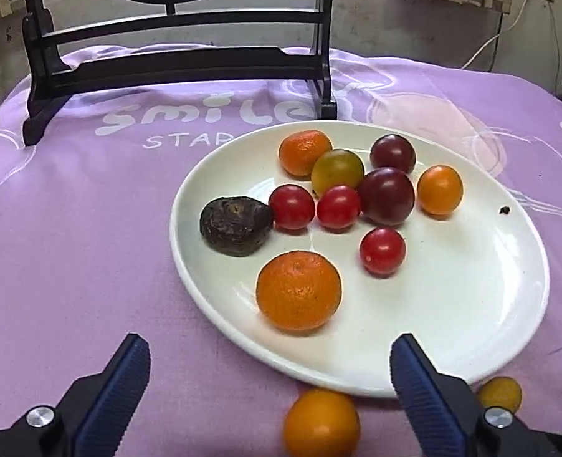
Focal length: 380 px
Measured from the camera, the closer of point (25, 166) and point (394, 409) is point (394, 409).
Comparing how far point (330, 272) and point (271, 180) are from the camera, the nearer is point (330, 272).
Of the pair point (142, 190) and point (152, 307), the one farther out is point (142, 190).
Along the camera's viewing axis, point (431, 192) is 27.4 cm out.
